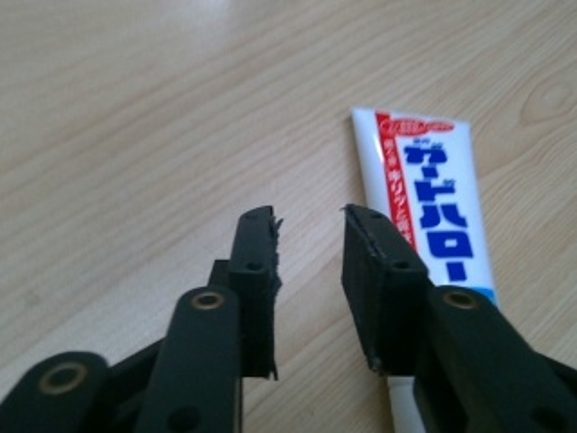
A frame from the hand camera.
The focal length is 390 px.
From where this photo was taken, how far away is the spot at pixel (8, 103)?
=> 18.0 centimetres
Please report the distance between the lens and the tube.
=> 15.6 centimetres
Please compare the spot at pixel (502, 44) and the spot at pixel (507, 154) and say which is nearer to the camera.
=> The spot at pixel (507, 154)
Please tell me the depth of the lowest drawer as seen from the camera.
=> The camera can't see the lowest drawer from here.
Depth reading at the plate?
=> This photo doesn't show any plate.
